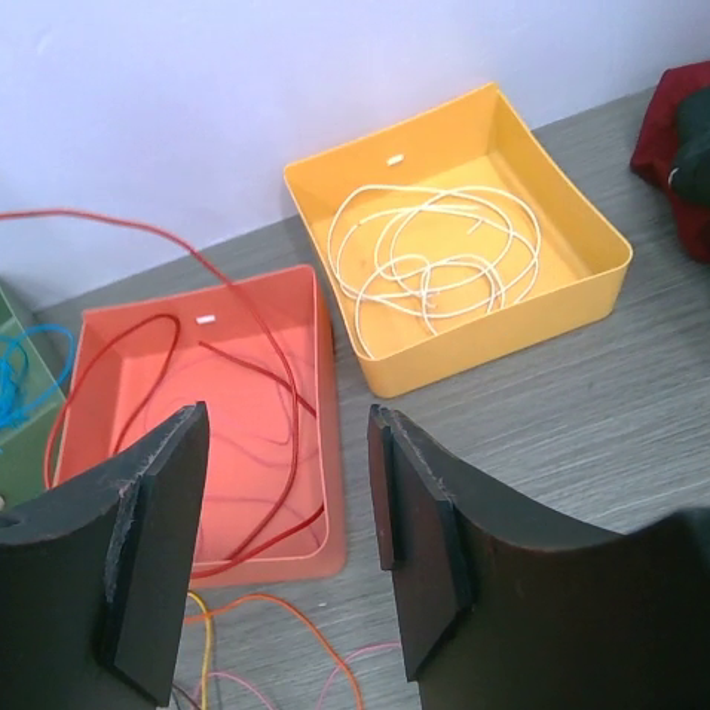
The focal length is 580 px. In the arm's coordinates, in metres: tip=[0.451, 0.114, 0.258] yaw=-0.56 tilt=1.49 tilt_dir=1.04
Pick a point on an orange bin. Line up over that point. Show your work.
Orange bin: pixel (248, 407)
Spot straight below the gripper: (415, 614)
Error right in the image: about -0.107 m
Error up in the image: about 0.148 m
Image right, in the arm's axes = (cos(yaw), sin(yaw)) = (cos(-0.56), sin(-0.56)) = (0.847, -0.531)
Image up, in the arm's axes = (-sin(yaw), cos(yaw)) = (0.531, 0.847)
Move = error right * image right + error up * image up = -0.107 * (0.847, -0.531) + 0.148 * (0.531, 0.847) = (-0.012, 0.182) m
Target = tip + move = (0.451, 0.114) + (-0.012, 0.182) = (0.439, 0.296) m
Distance to move = sqrt((-0.012)^2 + 0.182^2) = 0.182 m
Lined up before the move (within 0.02 m)? 0.182 >= 0.02, so no
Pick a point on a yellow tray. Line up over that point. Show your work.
Yellow tray: pixel (470, 141)
Spot straight below the gripper: (415, 614)
Error right in the image: about 0.091 m
Error up in the image: about 0.358 m
Image right, in the arm's axes = (cos(yaw), sin(yaw)) = (cos(-0.56), sin(-0.56)) = (0.847, -0.531)
Image up, in the arm's axes = (-sin(yaw), cos(yaw)) = (0.531, 0.847)
Move = error right * image right + error up * image up = 0.091 * (0.847, -0.531) + 0.358 * (0.531, 0.847) = (0.267, 0.255) m
Target = tip + move = (0.451, 0.114) + (0.267, 0.255) = (0.718, 0.369) m
Distance to move = sqrt(0.267^2 + 0.255^2) = 0.369 m
Lined up before the move (within 0.02 m)? 0.369 >= 0.02, so no
